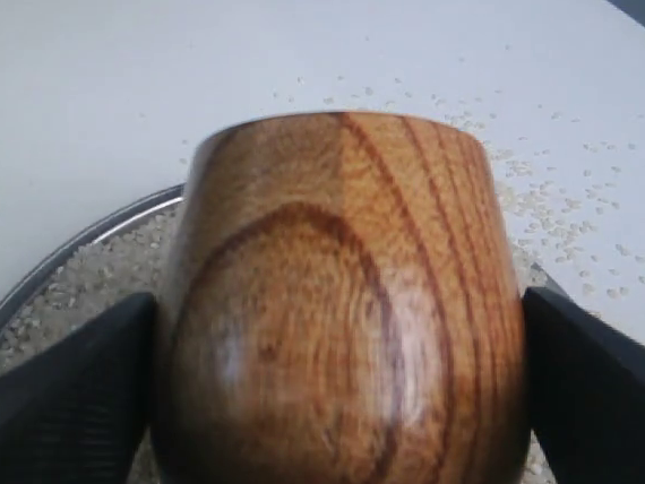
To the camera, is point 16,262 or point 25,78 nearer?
point 16,262

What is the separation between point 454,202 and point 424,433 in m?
0.036

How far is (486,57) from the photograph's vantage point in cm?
39.3

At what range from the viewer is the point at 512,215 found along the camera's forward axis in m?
0.302

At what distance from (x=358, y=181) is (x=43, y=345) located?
0.478ft

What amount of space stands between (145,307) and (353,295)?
0.152 feet

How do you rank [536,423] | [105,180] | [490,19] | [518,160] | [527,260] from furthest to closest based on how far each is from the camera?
[490,19]
[518,160]
[105,180]
[527,260]
[536,423]

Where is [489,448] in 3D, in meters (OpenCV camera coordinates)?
(0.026, 0.032, 0.088)

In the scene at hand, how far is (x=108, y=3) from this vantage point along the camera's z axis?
37.6 cm

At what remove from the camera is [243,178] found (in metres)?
0.092

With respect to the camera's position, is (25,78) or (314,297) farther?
(25,78)

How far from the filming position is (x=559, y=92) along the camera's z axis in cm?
37.7

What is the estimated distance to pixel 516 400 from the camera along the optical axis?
0.309 feet

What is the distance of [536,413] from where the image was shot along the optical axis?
4.22 inches

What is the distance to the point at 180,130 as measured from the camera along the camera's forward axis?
310 millimetres

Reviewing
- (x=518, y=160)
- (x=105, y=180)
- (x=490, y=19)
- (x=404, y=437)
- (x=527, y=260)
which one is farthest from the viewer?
(x=490, y=19)

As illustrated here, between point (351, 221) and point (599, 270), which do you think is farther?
point (599, 270)

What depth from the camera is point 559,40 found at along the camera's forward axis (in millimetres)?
418

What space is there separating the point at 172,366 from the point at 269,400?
0.020 meters

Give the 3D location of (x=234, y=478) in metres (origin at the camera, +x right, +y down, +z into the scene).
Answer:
(-0.012, 0.034, 0.082)

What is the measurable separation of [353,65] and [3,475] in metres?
0.338

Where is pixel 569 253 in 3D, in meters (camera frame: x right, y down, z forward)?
(0.129, 0.006, 0.291)

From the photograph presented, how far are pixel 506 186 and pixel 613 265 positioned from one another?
0.225 ft
